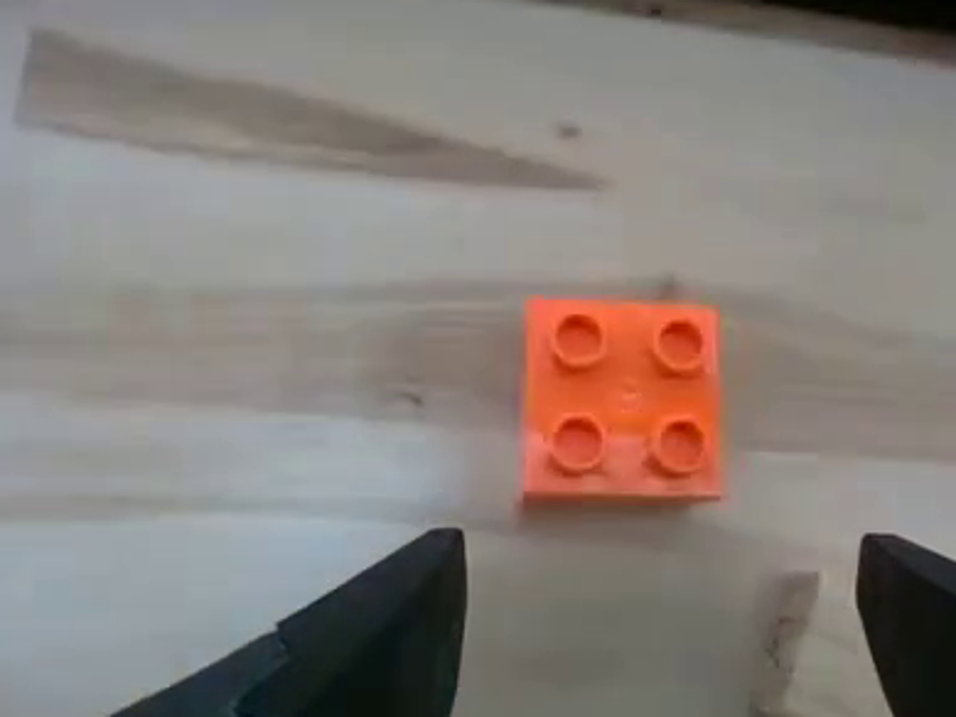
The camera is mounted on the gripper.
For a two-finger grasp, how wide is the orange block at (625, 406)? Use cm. 3.1
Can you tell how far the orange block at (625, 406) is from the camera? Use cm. 12.7
